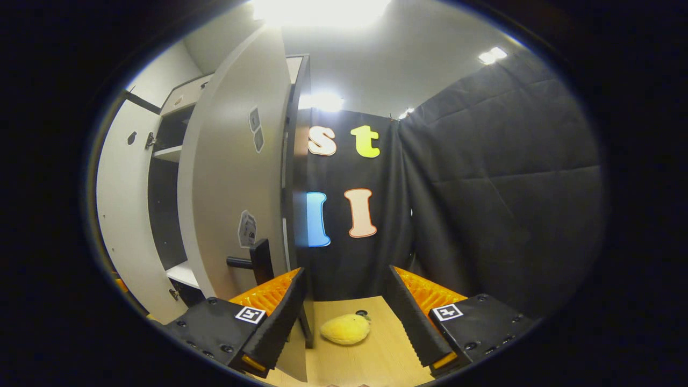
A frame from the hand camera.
Which is nearer to the camera, would you say: pixel (460, 217) or pixel (366, 156)?
pixel (460, 217)

Which is nearer to the camera, would you say: pixel (449, 115) or pixel (417, 198)?
pixel (449, 115)

Which is nearer to the camera, would you say: pixel (354, 139) or pixel (339, 267)?
pixel (339, 267)

How far are pixel (366, 156) and pixel (354, 139) from each other (centimeters)?
about 15.5 cm

what's the real distance pixel (449, 115) to pixel (417, 198)
Measure in centimeters.
about 57.8 cm

Distance, pixel (460, 217) to pixel (339, 267) (centimeters)?
about 68.3 cm

How far is pixel (338, 236) from where the picture was taken (centimeters)?
about 89.4 cm

